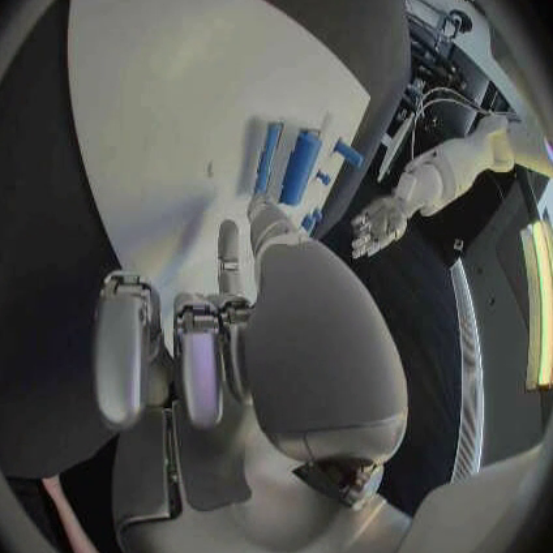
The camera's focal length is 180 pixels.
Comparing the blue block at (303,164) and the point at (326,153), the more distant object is the point at (326,153).
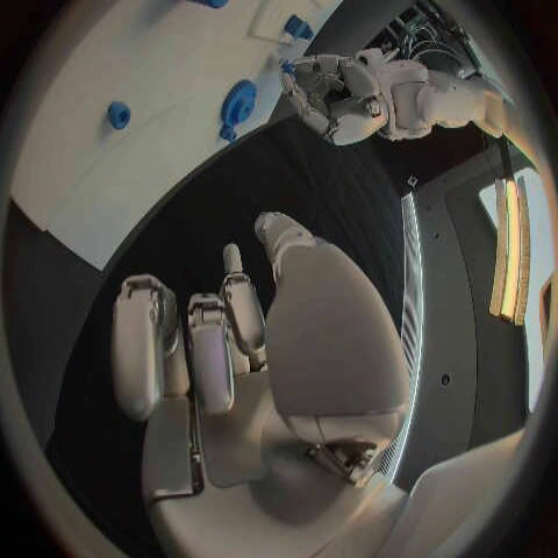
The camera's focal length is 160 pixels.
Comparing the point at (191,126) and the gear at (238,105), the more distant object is the gear at (238,105).
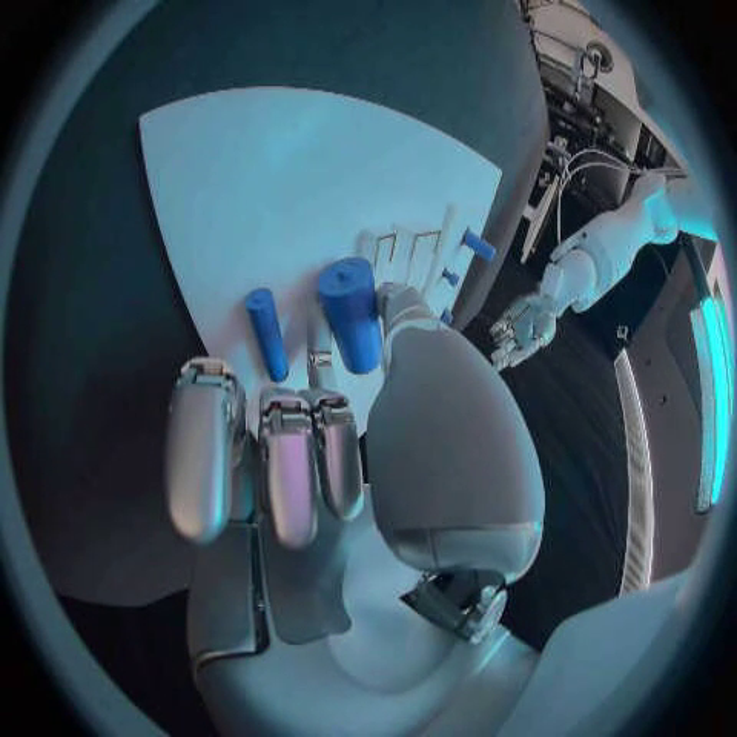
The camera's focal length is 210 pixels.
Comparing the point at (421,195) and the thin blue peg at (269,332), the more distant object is the point at (421,195).
